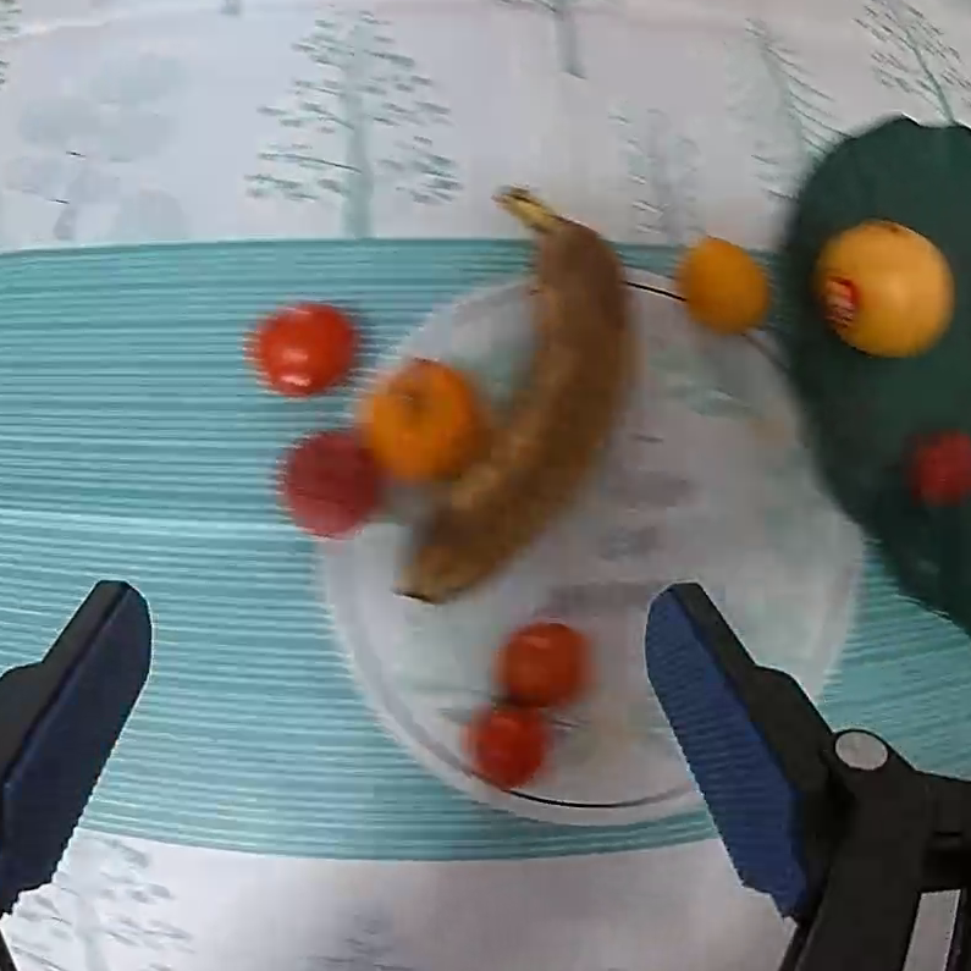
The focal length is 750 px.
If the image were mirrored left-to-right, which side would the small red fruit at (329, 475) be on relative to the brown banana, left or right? right
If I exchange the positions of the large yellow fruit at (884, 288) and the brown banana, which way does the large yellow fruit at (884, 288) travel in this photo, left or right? left
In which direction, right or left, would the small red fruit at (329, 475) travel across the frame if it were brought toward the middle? right
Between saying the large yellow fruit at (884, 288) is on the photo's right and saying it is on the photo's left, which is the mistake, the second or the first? the second
